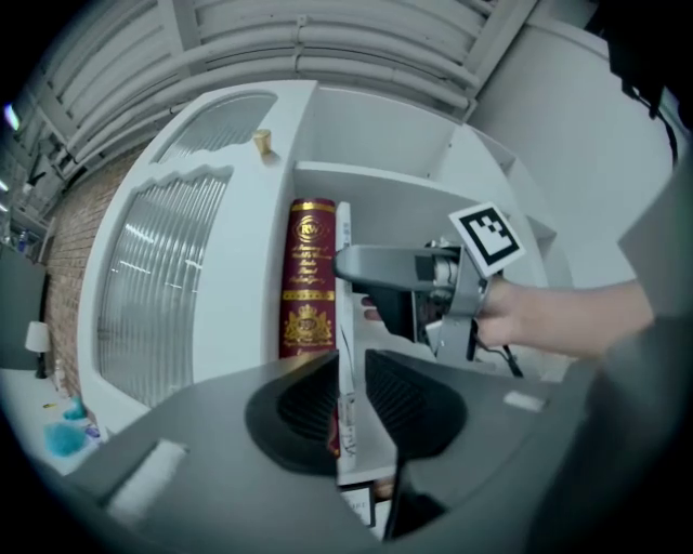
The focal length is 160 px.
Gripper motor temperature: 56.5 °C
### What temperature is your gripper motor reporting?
My gripper motor is reporting 56.5 °C.

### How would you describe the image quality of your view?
Well lit, fisheye distortion, slightly soft

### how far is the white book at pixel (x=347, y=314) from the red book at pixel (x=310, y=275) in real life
Roughly 0.045 m in a straight line.

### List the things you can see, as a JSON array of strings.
["white cabinet", "ribbed glass door panel", "small door knob", "dark red book with gold lettering", "thin white book-like item", "gripper with black fingers", "second gripper", "black-and-white square marker", "person's hand and arm", "lamp", "brick wall", "ceiling pipes", "fluffy blue object"]

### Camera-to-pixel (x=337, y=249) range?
Roughly 0.151 m from the viewpoint.

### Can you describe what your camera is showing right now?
A gripper is reaching into a white cabinet towards a thin white item beside a dark red book with gold decoration, while a hand works a second gripper with a black-and-white marker on it.

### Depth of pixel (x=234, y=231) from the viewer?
0.115 m, roughly.

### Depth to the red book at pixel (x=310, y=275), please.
Maybe 0.133 m.

